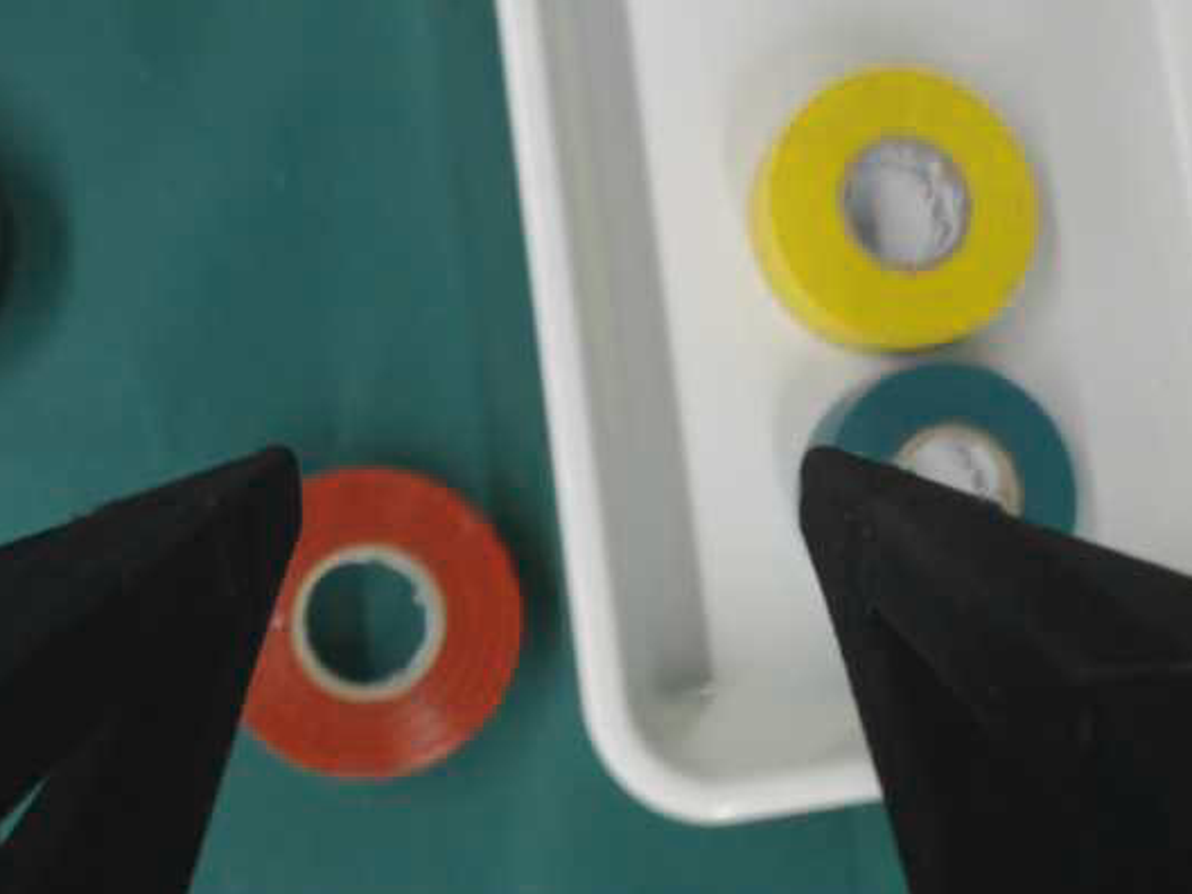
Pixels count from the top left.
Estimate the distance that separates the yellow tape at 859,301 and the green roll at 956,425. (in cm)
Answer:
4.1 centimeters
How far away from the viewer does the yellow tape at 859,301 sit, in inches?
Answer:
14.7 inches
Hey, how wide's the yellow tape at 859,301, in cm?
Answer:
7.5 centimeters
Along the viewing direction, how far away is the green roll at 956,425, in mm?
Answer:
377 millimeters
